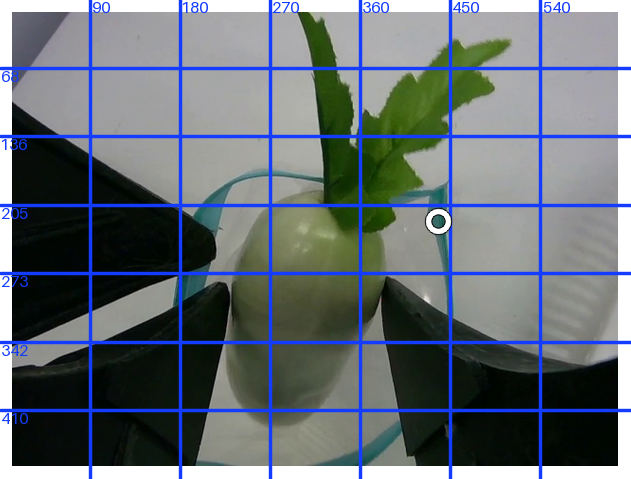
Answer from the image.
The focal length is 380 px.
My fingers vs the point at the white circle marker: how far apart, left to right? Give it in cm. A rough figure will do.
10 to the right
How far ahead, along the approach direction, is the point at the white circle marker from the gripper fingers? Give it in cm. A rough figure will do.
12
